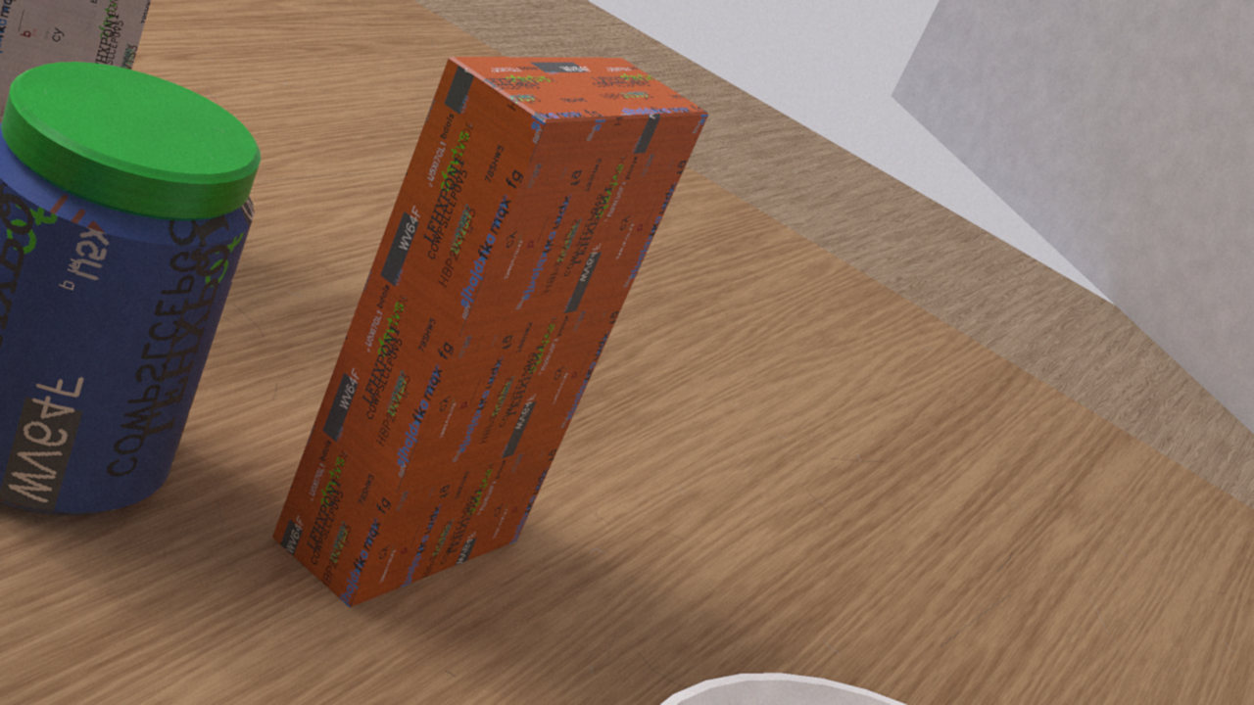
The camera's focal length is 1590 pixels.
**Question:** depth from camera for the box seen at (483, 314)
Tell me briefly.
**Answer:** It's roughly 46cm from the lens.

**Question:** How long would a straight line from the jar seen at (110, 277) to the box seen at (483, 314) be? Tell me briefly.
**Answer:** ~10cm

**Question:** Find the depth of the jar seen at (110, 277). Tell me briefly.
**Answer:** I'd estimate 44cm.

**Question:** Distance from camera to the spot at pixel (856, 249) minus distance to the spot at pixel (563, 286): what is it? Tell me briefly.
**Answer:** About 358cm further away.

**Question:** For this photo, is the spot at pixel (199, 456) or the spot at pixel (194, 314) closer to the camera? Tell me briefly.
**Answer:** The spot at pixel (194, 314).

